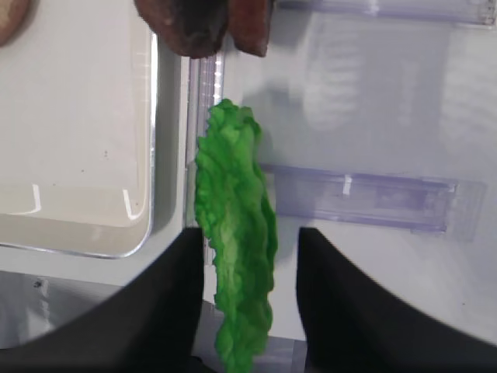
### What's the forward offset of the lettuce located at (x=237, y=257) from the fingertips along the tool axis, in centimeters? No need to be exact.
4

